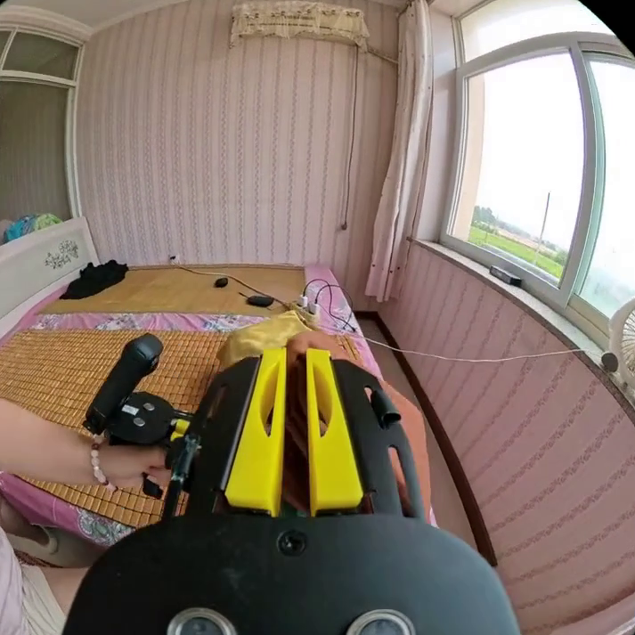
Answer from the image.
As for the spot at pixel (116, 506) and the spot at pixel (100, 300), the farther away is the spot at pixel (100, 300).
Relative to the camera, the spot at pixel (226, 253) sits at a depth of 1.9 meters.
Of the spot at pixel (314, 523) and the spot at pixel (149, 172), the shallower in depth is the spot at pixel (314, 523).
